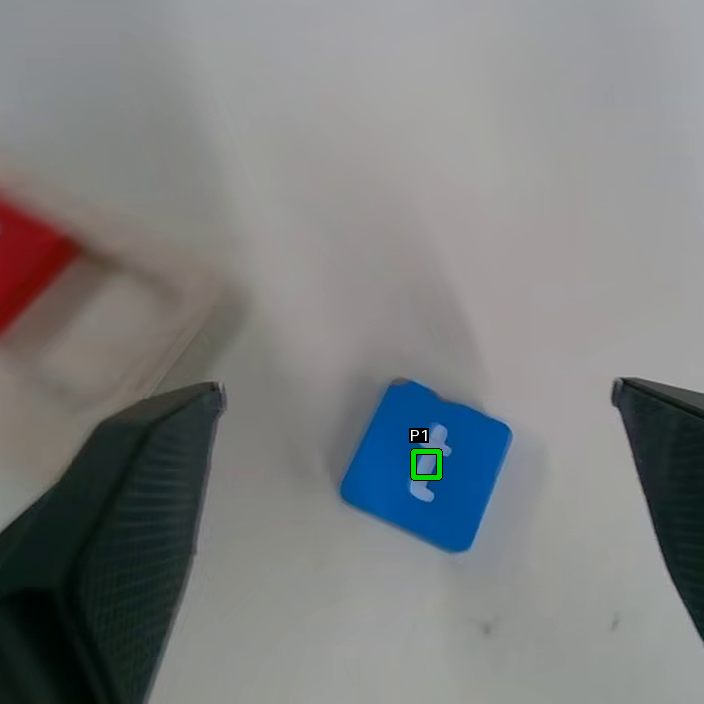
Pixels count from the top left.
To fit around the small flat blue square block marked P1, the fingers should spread 3 centimetres.
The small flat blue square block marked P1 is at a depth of 13 centimetres.
